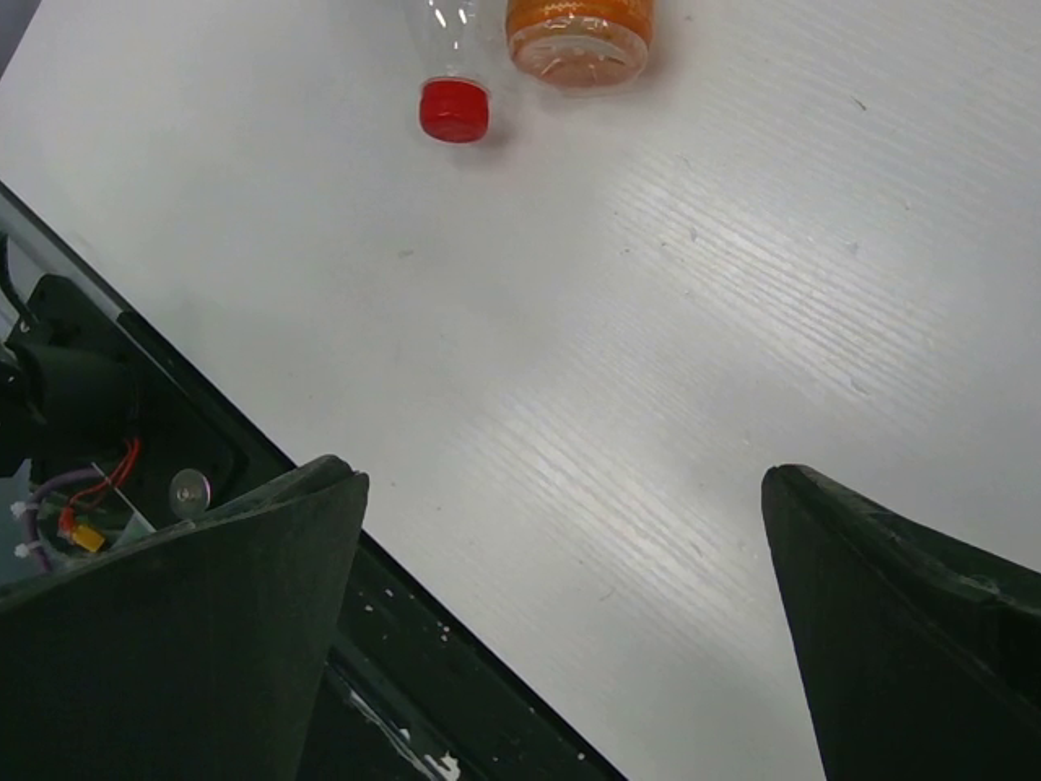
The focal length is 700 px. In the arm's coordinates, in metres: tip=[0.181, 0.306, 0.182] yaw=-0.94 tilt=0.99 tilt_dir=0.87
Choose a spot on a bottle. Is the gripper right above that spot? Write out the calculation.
Bottle: at (579, 39)
Where the gripper would land: (694, 457)
Gap right in the image ≈ -0.038 m
Gap up in the image ≈ 0.172 m
Image right, in the arm's axes = (cos(yaw), sin(yaw)) = (cos(-0.94), sin(-0.94)) = (0.590, -0.808)
Image up, in the arm's axes = (-sin(yaw), cos(yaw)) = (0.808, 0.590)
Move = gap right × image right + gap up × image up = -0.038 × (0.590, -0.808) + 0.172 × (0.808, 0.590) = (0.117, 0.132) m
New position = tip + move = (0.181, 0.306) + (0.117, 0.132) = (0.298, 0.438) m
Length of the move = √(0.117² + 0.132²) = 0.176 m
Lined up (within 0.02 m)? 0.176 ≥ 0.02, so no
